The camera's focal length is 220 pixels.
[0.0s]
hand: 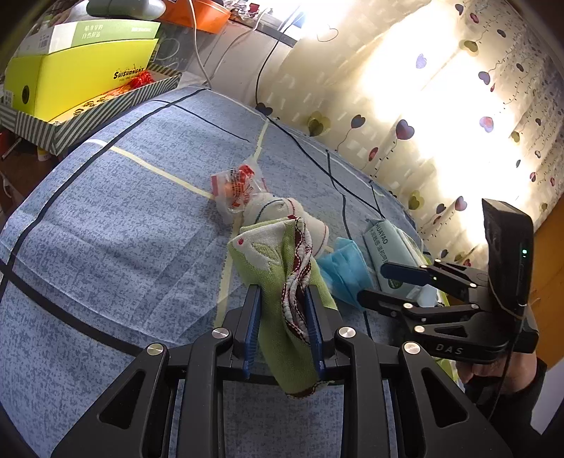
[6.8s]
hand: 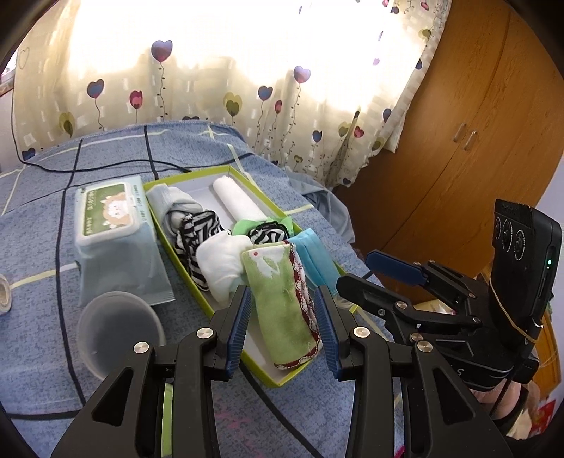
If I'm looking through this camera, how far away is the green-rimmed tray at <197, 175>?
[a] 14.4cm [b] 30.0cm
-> [b] 30.0cm
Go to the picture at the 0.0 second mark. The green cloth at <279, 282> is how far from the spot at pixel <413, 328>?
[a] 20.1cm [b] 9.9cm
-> [b] 9.9cm
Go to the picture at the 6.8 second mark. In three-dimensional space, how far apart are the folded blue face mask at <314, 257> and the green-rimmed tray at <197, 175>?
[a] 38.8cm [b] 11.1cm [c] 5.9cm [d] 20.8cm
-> [d] 20.8cm
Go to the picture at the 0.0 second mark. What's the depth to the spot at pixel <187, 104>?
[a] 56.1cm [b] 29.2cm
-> [b] 29.2cm
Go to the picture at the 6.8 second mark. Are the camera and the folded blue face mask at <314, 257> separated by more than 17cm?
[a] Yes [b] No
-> [a] Yes
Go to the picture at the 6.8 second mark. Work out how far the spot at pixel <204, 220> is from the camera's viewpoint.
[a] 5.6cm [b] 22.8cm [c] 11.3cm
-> [b] 22.8cm
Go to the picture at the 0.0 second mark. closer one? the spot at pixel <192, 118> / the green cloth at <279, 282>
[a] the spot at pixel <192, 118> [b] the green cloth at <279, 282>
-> [b] the green cloth at <279, 282>
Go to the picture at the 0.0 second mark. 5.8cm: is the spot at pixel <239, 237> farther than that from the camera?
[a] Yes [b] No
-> [a] Yes
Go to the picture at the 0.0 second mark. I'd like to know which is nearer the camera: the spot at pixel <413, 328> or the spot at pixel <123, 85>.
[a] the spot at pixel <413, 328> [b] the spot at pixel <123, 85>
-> [a] the spot at pixel <413, 328>
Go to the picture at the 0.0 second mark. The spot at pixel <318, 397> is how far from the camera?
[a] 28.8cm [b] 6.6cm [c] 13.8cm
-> [c] 13.8cm
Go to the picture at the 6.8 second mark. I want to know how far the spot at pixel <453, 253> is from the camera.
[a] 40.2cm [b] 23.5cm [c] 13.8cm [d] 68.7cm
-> [d] 68.7cm
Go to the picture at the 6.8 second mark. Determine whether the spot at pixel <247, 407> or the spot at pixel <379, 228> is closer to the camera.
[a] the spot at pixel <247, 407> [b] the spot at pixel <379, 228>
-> [a] the spot at pixel <247, 407>
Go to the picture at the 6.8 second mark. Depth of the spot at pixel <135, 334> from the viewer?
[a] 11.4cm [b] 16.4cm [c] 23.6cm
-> [a] 11.4cm
